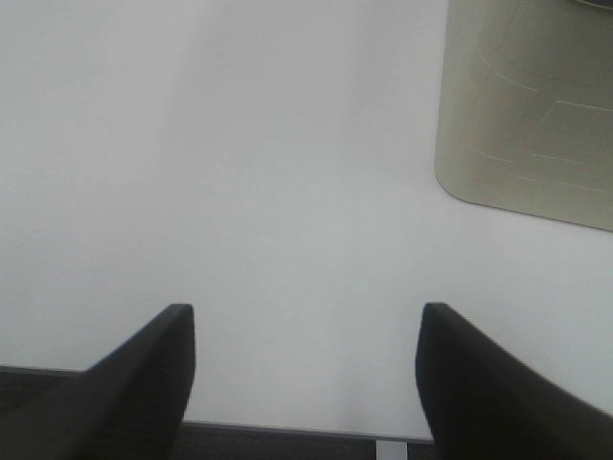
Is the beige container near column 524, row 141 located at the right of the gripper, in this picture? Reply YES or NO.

YES

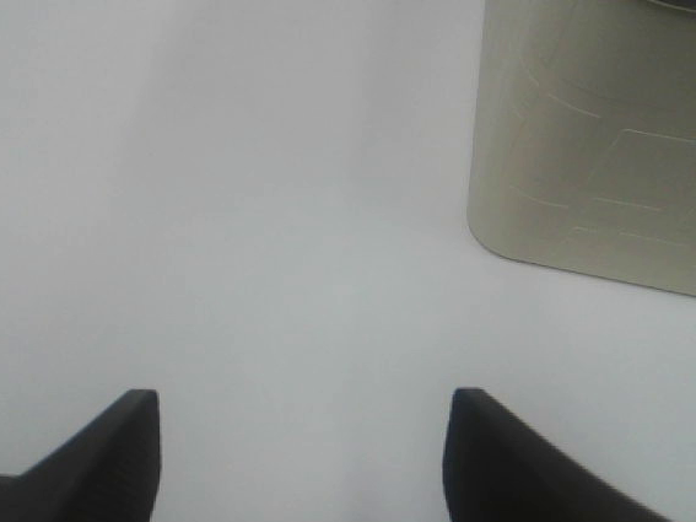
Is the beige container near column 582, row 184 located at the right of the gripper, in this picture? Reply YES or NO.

YES

